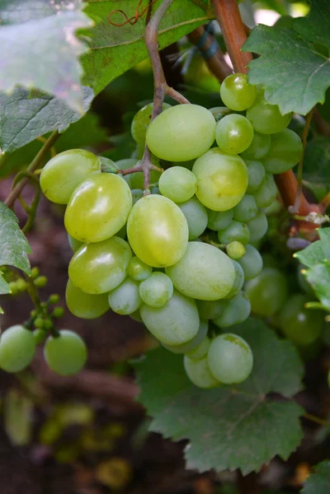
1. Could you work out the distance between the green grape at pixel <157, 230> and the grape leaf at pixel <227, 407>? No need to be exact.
~14 centimetres
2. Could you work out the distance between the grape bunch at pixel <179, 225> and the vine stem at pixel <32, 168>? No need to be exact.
~9 centimetres
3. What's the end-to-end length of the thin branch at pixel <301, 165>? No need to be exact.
It comes to about 4 centimetres.
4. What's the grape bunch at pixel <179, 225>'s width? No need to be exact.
Just about 8 centimetres.
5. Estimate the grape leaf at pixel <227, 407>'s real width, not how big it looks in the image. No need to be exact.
Maybe 7 centimetres.
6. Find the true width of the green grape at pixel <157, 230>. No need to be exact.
Something like 2 centimetres.
